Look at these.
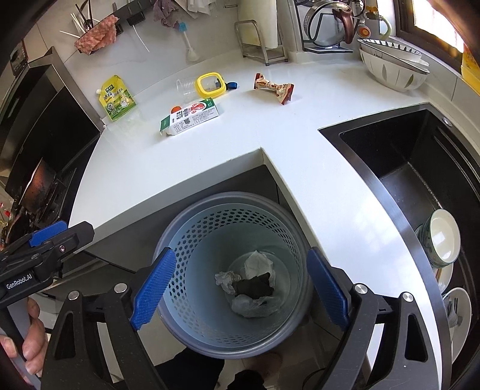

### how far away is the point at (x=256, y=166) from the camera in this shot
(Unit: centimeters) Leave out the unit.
28.6

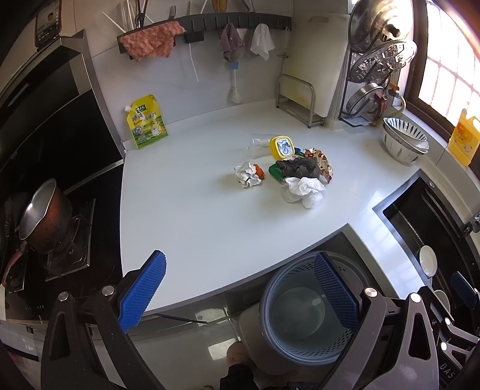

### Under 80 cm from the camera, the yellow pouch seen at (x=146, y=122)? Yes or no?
Yes

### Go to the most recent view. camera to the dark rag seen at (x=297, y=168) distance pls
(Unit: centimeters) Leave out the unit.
39.0

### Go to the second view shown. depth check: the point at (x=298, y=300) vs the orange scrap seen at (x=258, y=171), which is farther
point at (x=298, y=300)

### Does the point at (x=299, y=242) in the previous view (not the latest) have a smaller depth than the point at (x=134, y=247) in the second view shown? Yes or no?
Yes

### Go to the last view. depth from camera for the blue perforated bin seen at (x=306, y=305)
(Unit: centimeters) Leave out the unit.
51.4

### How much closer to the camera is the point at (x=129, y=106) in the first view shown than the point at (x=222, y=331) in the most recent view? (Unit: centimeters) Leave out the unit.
28.3

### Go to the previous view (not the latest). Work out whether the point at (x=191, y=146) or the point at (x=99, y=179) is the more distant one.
point at (x=99, y=179)

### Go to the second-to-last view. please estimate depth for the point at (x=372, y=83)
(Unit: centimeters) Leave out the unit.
30.6

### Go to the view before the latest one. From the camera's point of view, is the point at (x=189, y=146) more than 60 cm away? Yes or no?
No

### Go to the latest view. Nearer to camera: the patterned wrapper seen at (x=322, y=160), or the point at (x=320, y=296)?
patterned wrapper seen at (x=322, y=160)

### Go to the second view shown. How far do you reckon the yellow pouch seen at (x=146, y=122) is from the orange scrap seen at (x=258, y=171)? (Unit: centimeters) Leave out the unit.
44.4

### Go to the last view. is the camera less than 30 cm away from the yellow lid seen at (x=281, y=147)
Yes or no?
No

